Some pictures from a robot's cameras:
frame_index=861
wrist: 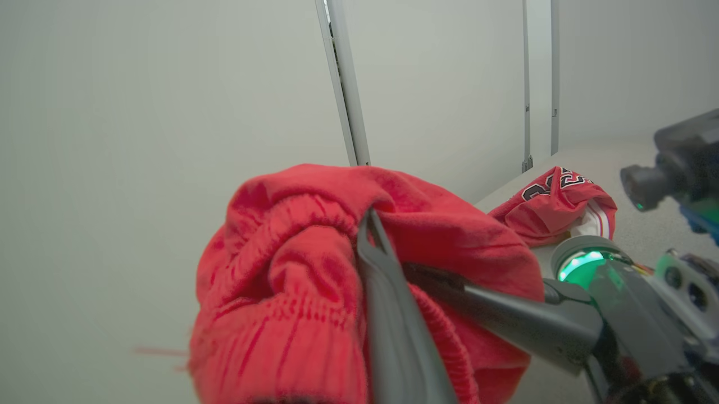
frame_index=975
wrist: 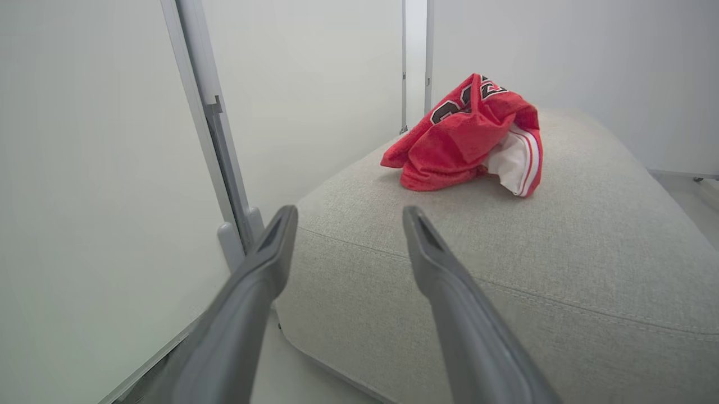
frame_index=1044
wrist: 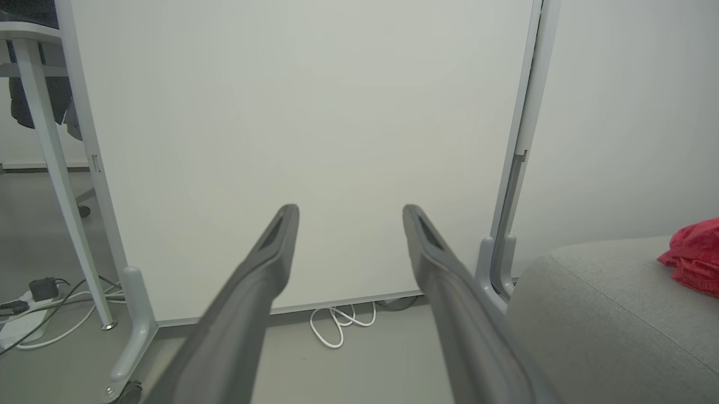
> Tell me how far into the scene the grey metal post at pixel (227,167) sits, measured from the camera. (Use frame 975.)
588 mm.
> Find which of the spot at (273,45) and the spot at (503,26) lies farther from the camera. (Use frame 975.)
The spot at (503,26).
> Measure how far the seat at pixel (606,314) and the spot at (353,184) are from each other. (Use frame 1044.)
530 mm.
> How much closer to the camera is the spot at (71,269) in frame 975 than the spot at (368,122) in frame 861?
418 mm.
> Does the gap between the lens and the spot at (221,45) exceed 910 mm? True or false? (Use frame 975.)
False.
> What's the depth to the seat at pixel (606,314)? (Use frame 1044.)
413 mm.
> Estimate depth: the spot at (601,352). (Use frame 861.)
101 mm.
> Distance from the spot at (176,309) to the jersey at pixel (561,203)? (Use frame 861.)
757 mm.
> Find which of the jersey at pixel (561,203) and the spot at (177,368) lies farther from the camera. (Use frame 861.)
The spot at (177,368).
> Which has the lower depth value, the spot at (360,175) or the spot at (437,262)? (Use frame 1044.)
The spot at (437,262).
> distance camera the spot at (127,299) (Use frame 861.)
506 mm.
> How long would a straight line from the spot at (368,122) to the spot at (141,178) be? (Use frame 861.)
552 mm.
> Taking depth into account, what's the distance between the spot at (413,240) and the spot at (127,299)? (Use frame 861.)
640 mm.
